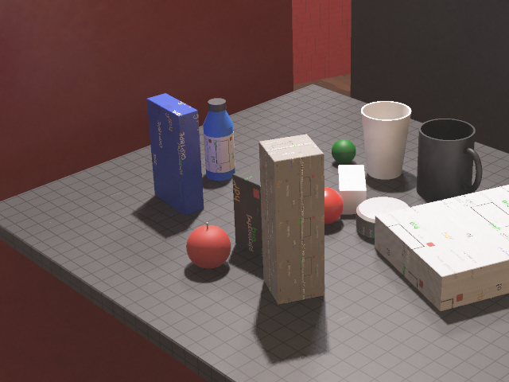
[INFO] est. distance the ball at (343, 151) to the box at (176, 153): 0.3 m
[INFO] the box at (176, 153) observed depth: 1.7 m
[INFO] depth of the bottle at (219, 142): 1.8 m
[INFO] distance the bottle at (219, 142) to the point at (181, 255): 0.3 m
